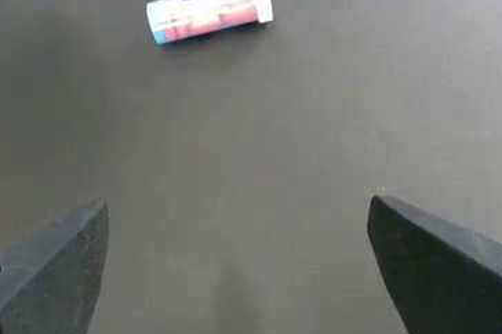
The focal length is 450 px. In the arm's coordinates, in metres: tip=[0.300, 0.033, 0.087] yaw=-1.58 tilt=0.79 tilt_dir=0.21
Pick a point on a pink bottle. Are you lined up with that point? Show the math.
Pink bottle: pixel (210, 6)
Going straight down, the gripper lands at: (277, 272)
Error right in the picture ~ -0.026 m
Error up in the picture ~ 0.130 m
Picture right, in the arm's axes = (cos(yaw), sin(yaw)) = (cos(-1.58), sin(-1.58)) = (-0.009, -1.000)
Picture up, in the arm's axes = (-sin(yaw), cos(yaw)) = (1.000, -0.009)
Move = error right * picture right + error up * picture up = -0.026 * (-0.009, -1.000) + 0.130 * (1.000, -0.009) = (0.130, 0.025) m
New position = tip + move = (0.300, 0.033) + (0.130, 0.025) = (0.430, 0.058) m
Length of the move = sqrt(0.130**2 + 0.025**2) = 0.132 m
Lined up (within 0.02 m)? 0.132 >= 0.02, so no
